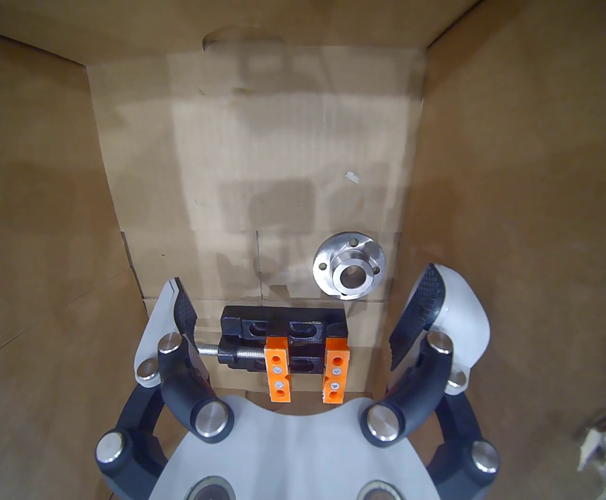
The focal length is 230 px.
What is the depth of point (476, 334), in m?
0.074
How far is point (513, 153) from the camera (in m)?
0.078
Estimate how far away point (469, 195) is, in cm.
10.2
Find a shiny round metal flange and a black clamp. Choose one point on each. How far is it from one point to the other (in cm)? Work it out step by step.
Shiny round metal flange: at (349, 271), depth ≈ 17.7 cm
Black clamp: at (284, 331), depth ≈ 18.2 cm
Gap across the image ≈ 6.9 cm
Depth gap = 18.2 − 17.7 = 0.5 cm
Total distance = √(gap across the image² + depth gap²) = √(6.9² + 0.5²) = 6.9 cm
